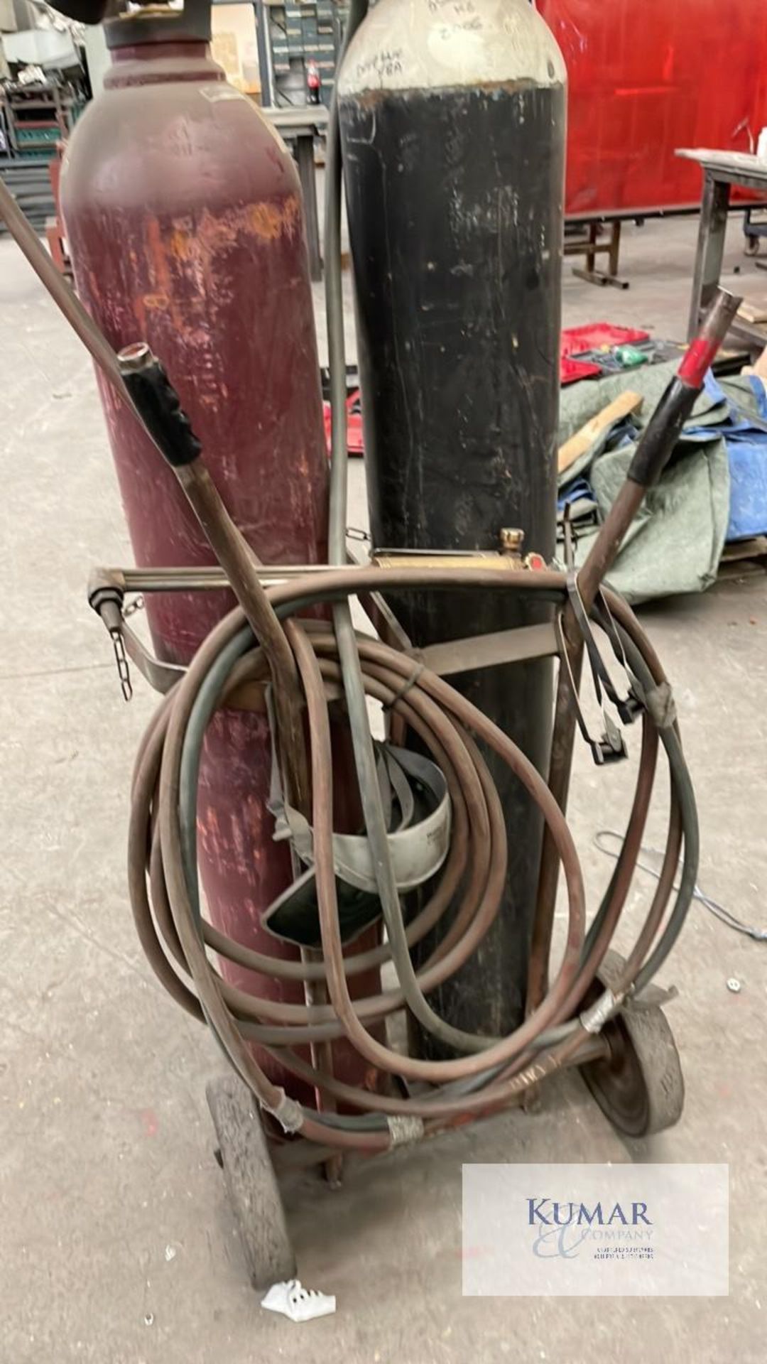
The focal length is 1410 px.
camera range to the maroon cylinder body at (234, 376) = 1.55 m
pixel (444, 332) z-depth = 1.62 m
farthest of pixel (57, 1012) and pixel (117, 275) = Pixel (57, 1012)
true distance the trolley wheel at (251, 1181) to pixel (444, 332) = 1.11 m
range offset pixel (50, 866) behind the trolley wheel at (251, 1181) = 0.92 m
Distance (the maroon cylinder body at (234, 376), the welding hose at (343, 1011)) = 0.73 m
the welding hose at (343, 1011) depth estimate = 1.62 m
